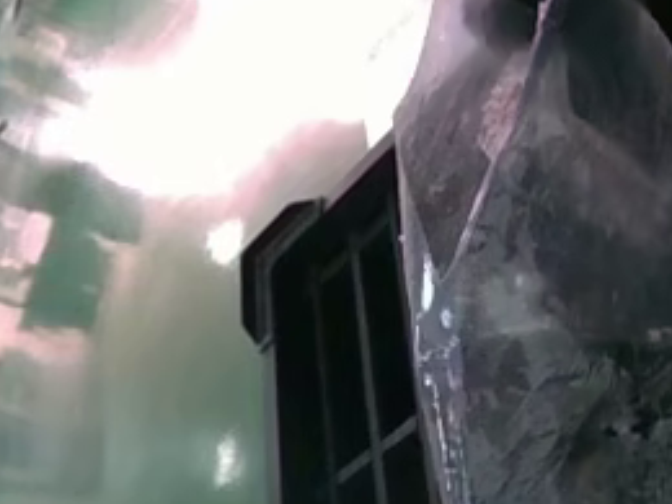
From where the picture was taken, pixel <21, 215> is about 5.02 m away.
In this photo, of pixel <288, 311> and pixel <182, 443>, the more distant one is pixel <182, 443>.
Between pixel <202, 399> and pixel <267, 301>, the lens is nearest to pixel <267, 301>.
